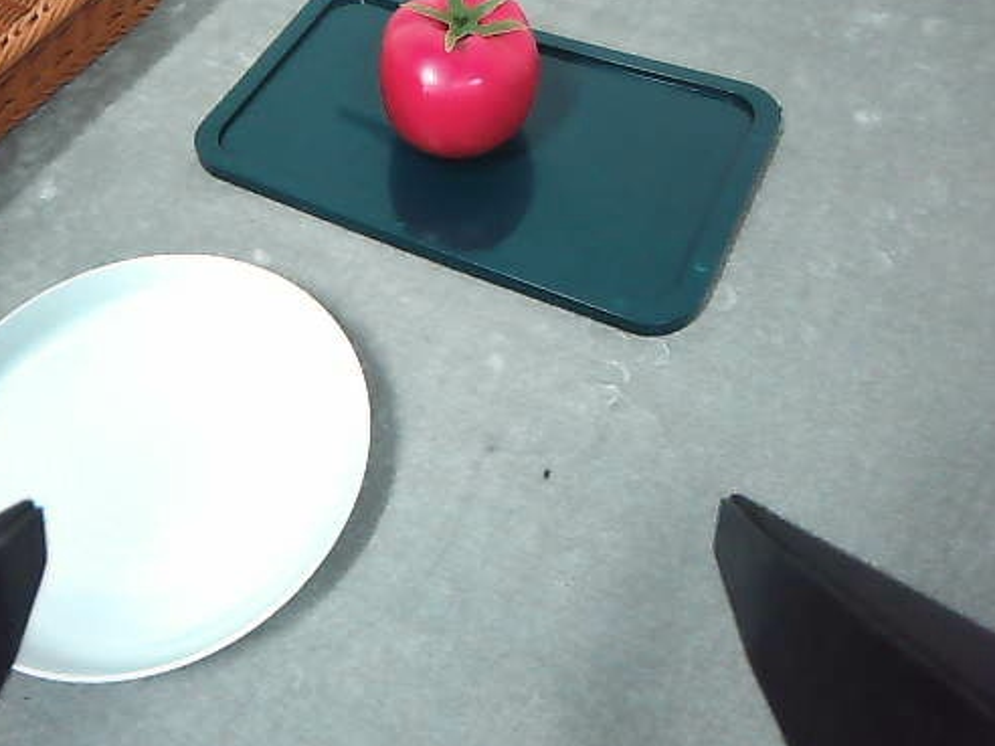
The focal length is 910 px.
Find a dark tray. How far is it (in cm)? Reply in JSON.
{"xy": [603, 215], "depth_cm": 43.0}
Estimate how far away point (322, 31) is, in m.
0.525
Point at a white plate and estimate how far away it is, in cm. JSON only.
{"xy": [172, 401], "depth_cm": 38.7}
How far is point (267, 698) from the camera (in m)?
0.321
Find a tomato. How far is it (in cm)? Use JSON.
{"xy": [460, 57], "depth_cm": 40.7}
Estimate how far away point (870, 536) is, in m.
0.338
